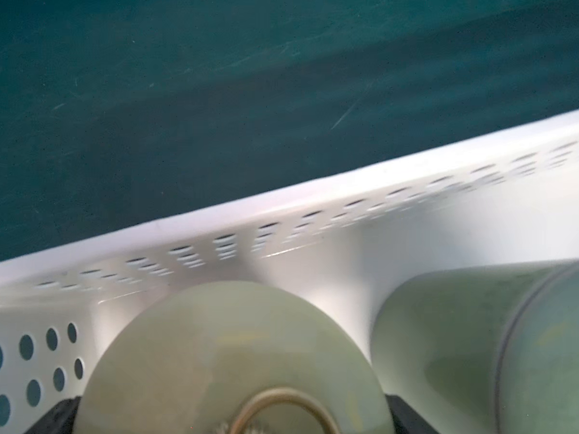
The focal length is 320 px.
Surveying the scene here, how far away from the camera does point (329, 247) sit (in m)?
0.17

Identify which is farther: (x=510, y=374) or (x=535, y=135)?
(x=535, y=135)

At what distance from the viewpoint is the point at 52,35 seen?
6.63 inches

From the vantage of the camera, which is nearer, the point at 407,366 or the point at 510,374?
the point at 510,374

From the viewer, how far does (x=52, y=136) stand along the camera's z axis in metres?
0.16

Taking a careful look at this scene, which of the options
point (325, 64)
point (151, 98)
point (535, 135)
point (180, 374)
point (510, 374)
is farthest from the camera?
point (325, 64)

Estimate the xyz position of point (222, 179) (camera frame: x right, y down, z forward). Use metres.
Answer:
(-0.037, -0.019, 0.172)

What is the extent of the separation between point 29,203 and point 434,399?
7.99 inches

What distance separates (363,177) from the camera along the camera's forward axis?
0.335ft

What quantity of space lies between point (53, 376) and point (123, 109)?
12.9 centimetres

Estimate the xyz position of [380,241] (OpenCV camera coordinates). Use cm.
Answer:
(4.5, 1.2, 17.9)

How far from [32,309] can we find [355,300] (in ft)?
0.47

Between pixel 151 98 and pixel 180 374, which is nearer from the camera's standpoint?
pixel 180 374

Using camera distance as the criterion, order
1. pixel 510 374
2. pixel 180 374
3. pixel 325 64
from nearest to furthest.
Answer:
pixel 180 374 < pixel 510 374 < pixel 325 64

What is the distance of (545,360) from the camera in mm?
93

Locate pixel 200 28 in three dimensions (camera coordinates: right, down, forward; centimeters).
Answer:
(-5.3, -10.4, 18.4)

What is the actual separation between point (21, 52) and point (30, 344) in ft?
0.52

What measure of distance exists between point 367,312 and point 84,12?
0.23 m

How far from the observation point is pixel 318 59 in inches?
7.57

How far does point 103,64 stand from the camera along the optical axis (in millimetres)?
171

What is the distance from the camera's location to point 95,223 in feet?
0.52

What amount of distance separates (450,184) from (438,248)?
0.06 metres

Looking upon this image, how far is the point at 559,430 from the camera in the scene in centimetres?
9.0
